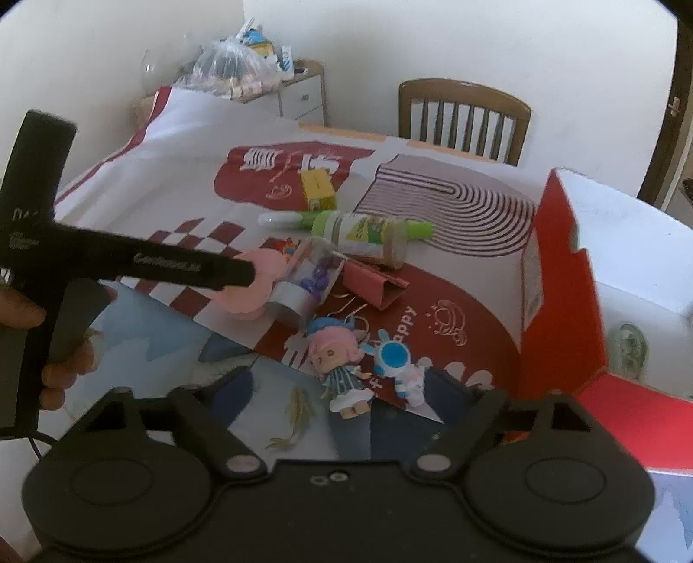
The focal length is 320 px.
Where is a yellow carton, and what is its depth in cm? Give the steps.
Pixel: (318, 190)
Edge pixels: (303, 193), (332, 187)
Size in the image = √((332 − 303)² + (193 − 187)²) = 30 px
Real size ≈ 3.2 cm
Depth = focal length × real size / size in the image = 320 × 3.2 / 30 = 34.1 cm
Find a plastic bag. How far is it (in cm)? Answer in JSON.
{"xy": [227, 69], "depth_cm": 69.2}
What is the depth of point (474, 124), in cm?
93.3
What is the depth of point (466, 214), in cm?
34.1
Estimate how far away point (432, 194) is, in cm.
36.6
